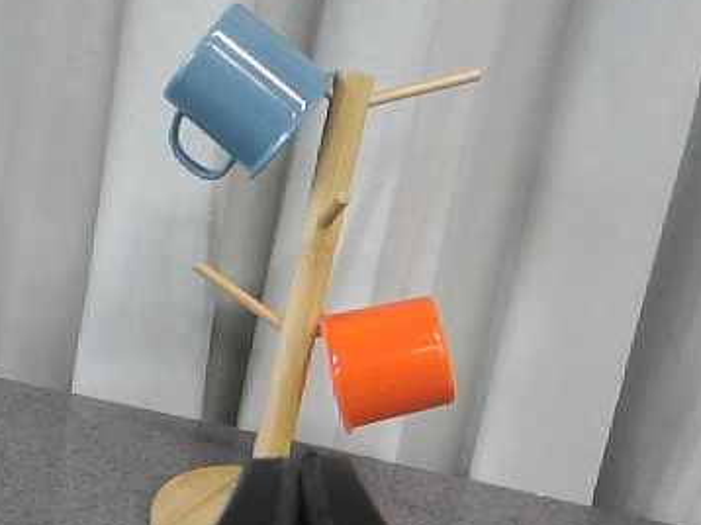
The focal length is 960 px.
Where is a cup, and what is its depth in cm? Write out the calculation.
Position in the image: (247, 87)
Edge pixels: (185, 63), (287, 142)
Apparent size = √((287 - 185)² + (142 - 63)²) = 129 px
Real size ≈ 6.7 cm
Depth = focal length · real size / apparent size = 960 · 6.7 / 129 = 49.9 cm
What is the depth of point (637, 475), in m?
0.741
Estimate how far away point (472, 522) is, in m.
0.672
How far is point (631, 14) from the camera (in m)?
0.634
